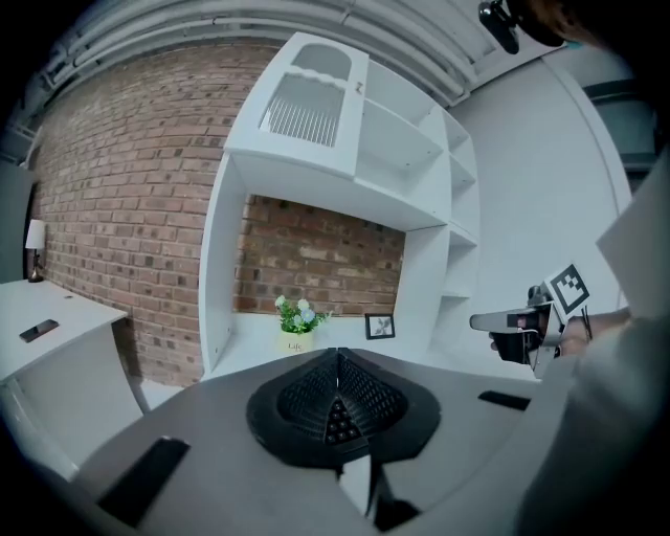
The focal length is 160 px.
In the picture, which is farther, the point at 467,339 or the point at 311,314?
the point at 467,339

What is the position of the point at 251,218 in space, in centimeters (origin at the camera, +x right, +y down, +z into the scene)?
(-32.4, -19.4, 55.8)

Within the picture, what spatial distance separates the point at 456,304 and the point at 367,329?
1.521 ft

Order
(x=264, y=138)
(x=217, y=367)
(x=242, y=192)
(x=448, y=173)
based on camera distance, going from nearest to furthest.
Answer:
(x=264, y=138)
(x=217, y=367)
(x=242, y=192)
(x=448, y=173)

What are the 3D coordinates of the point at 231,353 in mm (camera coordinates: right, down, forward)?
(-302, 250, 381)

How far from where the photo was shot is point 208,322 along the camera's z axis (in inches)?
11.35

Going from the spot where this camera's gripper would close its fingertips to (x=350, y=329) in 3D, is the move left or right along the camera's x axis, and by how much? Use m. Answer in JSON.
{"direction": "right", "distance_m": 0.056}

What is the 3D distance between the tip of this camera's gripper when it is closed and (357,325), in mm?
584

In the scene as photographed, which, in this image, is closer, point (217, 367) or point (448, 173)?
point (217, 367)

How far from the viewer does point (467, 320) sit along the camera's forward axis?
0.59 m

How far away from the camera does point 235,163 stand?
0.30 meters

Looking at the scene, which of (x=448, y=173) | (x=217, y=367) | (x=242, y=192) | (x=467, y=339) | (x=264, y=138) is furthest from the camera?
(x=467, y=339)

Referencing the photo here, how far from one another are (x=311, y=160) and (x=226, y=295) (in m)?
0.44

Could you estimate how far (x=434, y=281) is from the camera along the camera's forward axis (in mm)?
534

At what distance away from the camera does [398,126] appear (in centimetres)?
43.2

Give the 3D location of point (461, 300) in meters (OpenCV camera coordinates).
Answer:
(0.608, 0.159, 0.635)

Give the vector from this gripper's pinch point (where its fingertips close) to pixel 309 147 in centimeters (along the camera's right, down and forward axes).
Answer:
(-6.5, -32.3, 18.9)

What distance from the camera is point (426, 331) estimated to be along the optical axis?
532 millimetres

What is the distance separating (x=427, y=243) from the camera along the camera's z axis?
581 millimetres

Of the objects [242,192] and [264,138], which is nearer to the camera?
[264,138]

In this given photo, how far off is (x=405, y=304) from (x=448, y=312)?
0.27 metres

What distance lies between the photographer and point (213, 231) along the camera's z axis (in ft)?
0.91

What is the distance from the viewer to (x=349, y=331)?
2.097ft

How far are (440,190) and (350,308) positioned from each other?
0.64 meters

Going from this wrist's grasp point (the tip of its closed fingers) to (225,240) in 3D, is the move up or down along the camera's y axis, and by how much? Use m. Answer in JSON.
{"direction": "up", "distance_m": 0.126}

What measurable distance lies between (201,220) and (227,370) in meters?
0.54

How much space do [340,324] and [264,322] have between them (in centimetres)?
30.0
